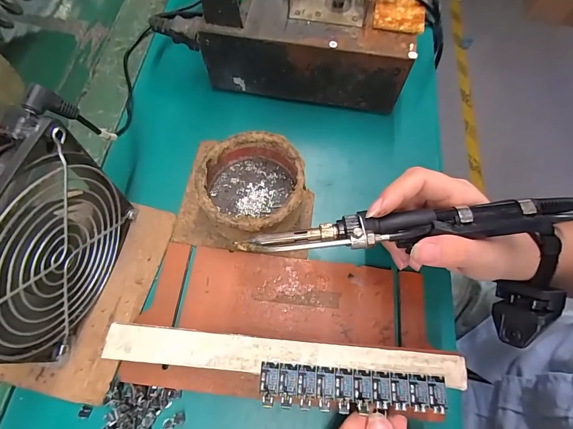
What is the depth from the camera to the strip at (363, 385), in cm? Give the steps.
Edges: (259, 384), (445, 399)
True span parallel to the image plane ≈ 10.9 cm
Apparent span = sqrt((445 - 259)^2 + (399 - 384)^2) = 187 px
Focal length ≈ 330 px
Distance from the camera = focal length * true span / apparent span = 330 * 10.9 / 187 = 19.2 cm
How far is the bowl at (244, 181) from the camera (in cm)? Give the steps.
Edges: (195, 181), (305, 181)
True span parallel to the image plane ≈ 8.8 cm
Apparent span = 305 - 195 = 110 px
Distance from the camera = focal length * true span / apparent span = 330 * 8.8 / 110 = 26.4 cm
